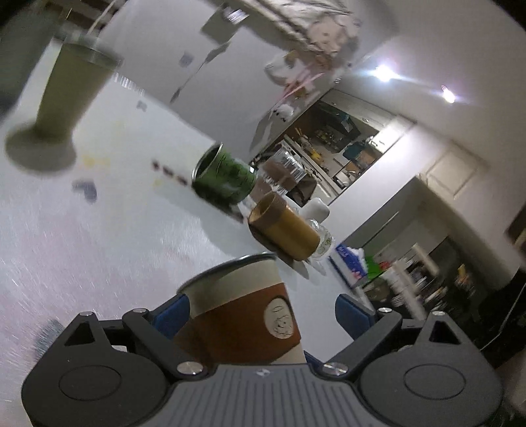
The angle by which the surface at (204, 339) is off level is 86 deg.
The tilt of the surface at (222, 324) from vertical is 29 deg.
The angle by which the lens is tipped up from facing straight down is 74 deg.
